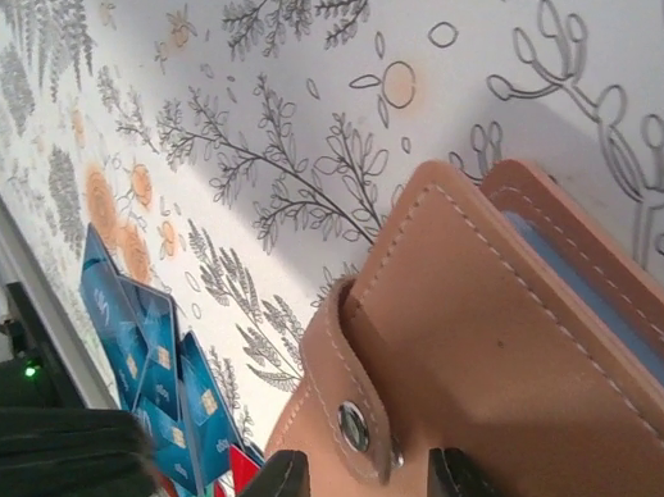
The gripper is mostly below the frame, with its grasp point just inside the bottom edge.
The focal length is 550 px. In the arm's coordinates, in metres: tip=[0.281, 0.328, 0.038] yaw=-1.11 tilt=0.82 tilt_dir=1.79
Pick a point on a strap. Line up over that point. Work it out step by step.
Strap: pixel (332, 392)
Where the gripper would land: (389, 469)
Gap right in the image: about -0.015 m
Gap up in the image: about 0.010 m
Image right, in the arm's axes = (cos(yaw), sin(yaw)) = (cos(-1.11), sin(-1.11)) = (0.445, -0.896)
Image up, in the arm's axes = (-sin(yaw), cos(yaw)) = (0.896, 0.445)
Move = gap right * image right + gap up * image up = -0.015 * (0.445, -0.896) + 0.010 * (0.896, 0.445) = (0.002, 0.018) m
Goal = tip + move = (0.281, 0.328) + (0.002, 0.018) = (0.283, 0.346) m
Distance to move = sqrt(0.002^2 + 0.018^2) = 0.018 m
Lined up already (within 0.02 m)? 0.018 < 0.02, so yes
